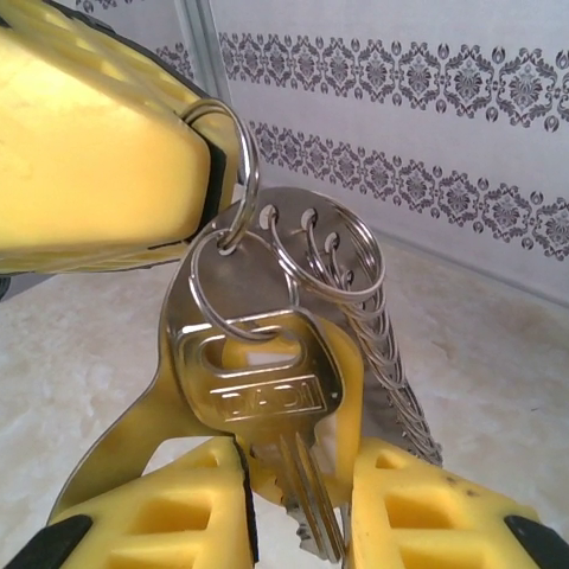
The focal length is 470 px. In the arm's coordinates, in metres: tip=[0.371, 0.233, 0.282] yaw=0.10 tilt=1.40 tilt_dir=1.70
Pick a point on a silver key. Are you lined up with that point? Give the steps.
Silver key: at (263, 379)
Where the gripper would land if it went straight down: (300, 465)
Error right in the picture ≈ -0.003 m
Error up in the picture ≈ 0.001 m
Picture right, in the arm's axes = (cos(yaw), sin(yaw)) = (cos(0.10), sin(0.10)) = (0.995, 0.100)
Picture up, in the arm's axes = (-sin(yaw), cos(yaw)) = (-0.100, 0.995)
Move = error right × picture right + error up × picture up = -0.003 × (0.995, 0.100) + 0.001 × (-0.100, 0.995) = (-0.003, 0.001) m
Goal = tip + move = (0.371, 0.233) + (-0.003, 0.001) = (0.368, 0.234) m
Distance to move = √((-0.003)² + 0.001²) = 0.003 m
Lined up (within 0.02 m)? 0.003 < 0.02, so yes
